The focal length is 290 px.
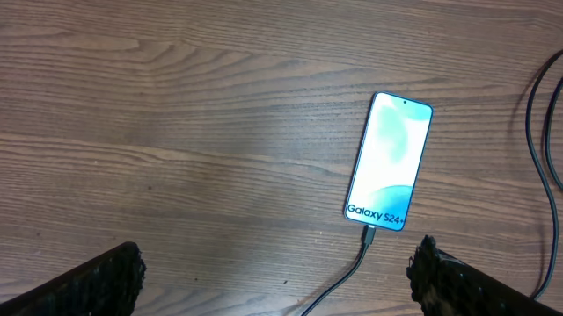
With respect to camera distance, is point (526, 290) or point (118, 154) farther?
point (526, 290)

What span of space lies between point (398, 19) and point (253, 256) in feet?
1.109

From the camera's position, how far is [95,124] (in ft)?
1.063

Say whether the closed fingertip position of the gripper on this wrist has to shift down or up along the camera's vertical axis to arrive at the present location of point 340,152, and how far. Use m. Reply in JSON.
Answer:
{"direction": "up", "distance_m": 0.041}

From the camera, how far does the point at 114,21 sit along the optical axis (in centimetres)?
32.7

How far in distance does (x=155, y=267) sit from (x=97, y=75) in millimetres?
231

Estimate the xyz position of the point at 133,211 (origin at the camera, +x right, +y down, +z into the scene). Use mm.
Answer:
(-171, 62, 326)

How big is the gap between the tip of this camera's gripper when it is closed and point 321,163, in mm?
253

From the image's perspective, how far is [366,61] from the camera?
0.347 meters

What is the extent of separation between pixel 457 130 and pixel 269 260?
0.282 metres

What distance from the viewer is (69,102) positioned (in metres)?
0.322

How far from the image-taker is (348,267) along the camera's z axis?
34.4cm

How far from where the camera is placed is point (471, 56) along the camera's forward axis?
0.356 m

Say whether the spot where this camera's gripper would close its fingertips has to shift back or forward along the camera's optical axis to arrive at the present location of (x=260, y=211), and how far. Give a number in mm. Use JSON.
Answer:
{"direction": "forward", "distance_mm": 241}

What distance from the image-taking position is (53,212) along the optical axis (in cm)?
32.0

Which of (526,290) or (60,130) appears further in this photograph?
(526,290)

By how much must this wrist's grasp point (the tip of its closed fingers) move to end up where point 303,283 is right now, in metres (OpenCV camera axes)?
(0.027, 0.115, 0.245)

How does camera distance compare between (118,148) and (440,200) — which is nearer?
(118,148)

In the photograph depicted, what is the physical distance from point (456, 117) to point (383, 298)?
0.796ft

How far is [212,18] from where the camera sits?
334 mm

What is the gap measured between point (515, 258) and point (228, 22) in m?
0.462

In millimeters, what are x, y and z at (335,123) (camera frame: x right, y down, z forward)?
(64, -42, 344)

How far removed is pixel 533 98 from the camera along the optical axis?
0.358m

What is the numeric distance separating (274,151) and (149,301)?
0.740 feet

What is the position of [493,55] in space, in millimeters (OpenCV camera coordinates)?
(267, -130, 358)
